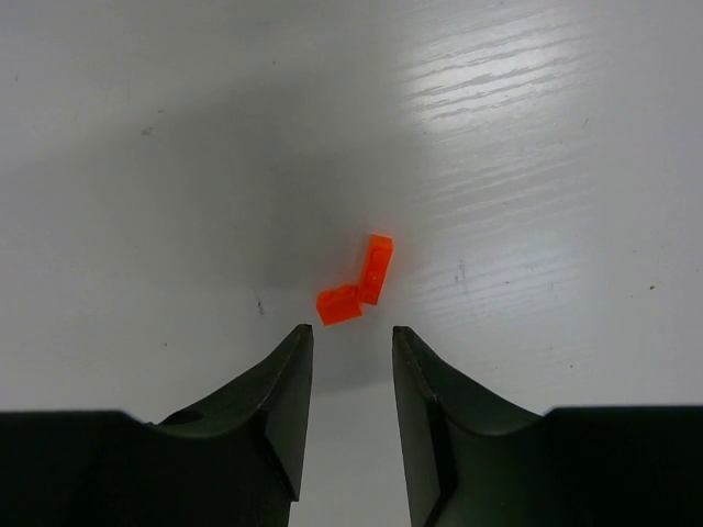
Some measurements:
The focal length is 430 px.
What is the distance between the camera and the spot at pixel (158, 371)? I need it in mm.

185 millimeters.

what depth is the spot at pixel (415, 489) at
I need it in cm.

10.1 centimeters from the camera.

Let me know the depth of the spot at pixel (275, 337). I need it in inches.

The spot at pixel (275, 337) sits about 7.0 inches away.

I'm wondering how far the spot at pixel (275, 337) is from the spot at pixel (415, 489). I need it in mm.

Best guess: 93 millimeters.

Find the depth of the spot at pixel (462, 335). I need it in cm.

Around 17.7 centimeters.

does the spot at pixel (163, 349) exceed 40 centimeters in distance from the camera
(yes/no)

No

